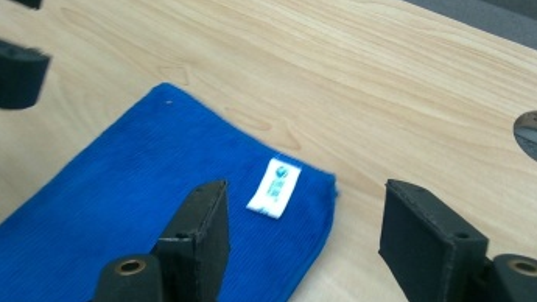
Prompt: How wide is the small white label, so I know how far to open the claw?
Response: 0.019 m.

